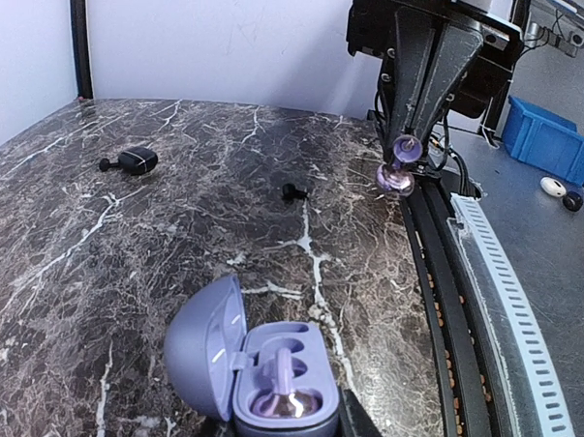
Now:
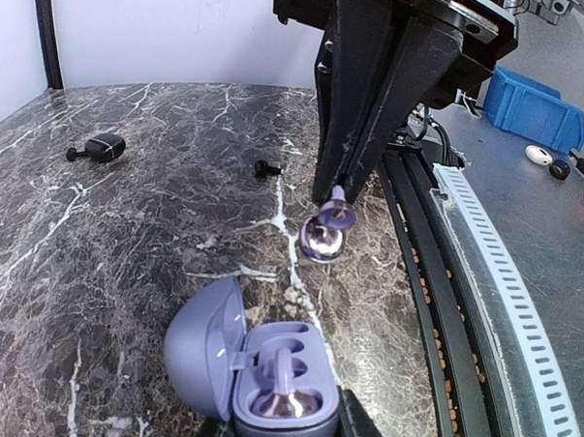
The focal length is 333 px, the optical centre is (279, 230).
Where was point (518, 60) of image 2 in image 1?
[536, 92]
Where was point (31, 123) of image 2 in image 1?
[62, 130]
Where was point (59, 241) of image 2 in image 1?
[92, 247]
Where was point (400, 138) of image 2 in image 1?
[420, 168]
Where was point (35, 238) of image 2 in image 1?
[68, 243]
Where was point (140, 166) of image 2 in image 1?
[172, 182]
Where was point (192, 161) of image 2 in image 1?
[222, 180]
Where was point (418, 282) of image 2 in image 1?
[433, 306]
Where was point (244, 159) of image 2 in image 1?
[272, 181]
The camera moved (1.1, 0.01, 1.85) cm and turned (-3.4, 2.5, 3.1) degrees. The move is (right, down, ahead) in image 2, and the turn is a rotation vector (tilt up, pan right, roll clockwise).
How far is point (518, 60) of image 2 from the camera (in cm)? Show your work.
Match in image 1: (536, 92)
Lens distortion: too large to triangulate
Depth by eye ≈ 61.7 cm
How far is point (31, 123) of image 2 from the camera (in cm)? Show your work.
Match in image 1: (62, 130)
Lens distortion: too large to triangulate
Depth by eye ≈ 47.1 cm
